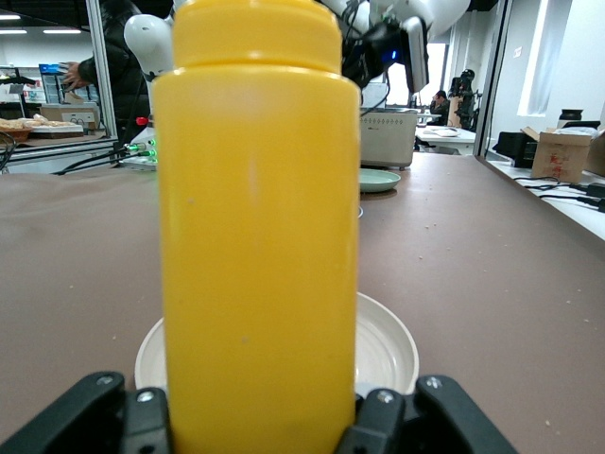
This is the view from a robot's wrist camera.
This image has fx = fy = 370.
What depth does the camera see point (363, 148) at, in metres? Maybe 1.142 m.
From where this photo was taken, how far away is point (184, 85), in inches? Roughly 2.9 in from the viewpoint.
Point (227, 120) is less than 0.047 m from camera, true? No
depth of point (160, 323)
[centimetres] Looks like 28.1 cm.
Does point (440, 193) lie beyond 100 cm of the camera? No
